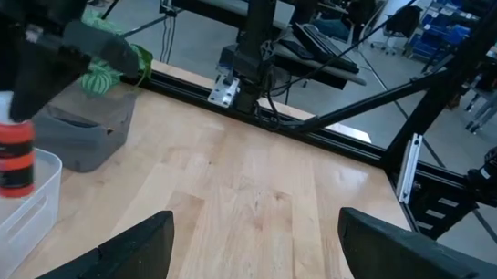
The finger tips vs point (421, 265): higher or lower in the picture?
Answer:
Higher.
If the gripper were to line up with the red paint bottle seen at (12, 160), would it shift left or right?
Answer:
Left.
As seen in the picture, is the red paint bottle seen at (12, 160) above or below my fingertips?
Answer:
Above.
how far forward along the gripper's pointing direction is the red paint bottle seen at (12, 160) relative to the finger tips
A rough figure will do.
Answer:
16 cm.
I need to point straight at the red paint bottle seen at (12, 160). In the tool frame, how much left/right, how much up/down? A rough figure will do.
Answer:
21 cm left, then 3 cm down.
